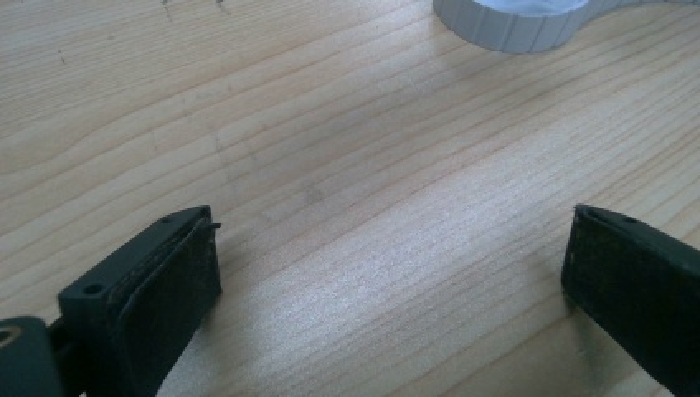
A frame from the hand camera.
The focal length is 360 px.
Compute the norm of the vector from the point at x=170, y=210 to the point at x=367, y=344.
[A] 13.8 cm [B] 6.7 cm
[B] 6.7 cm
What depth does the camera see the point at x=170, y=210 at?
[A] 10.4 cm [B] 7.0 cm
[A] 10.4 cm
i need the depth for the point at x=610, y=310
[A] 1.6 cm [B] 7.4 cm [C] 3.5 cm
[B] 7.4 cm
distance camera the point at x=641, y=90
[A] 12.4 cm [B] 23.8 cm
[A] 12.4 cm
